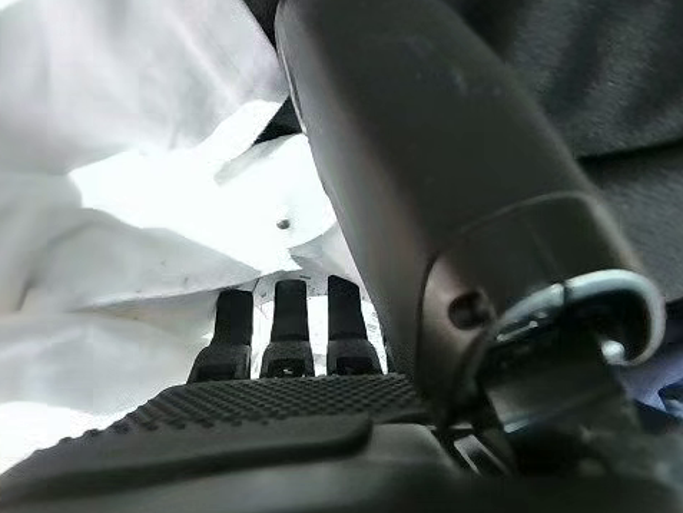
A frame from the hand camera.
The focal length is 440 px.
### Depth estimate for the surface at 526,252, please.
5.1 centimetres

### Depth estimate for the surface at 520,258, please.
5.1 centimetres

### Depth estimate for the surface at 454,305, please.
5.3 centimetres

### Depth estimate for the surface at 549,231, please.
5.2 centimetres

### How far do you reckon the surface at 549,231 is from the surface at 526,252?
0.4 centimetres

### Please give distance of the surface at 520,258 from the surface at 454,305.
0.9 centimetres

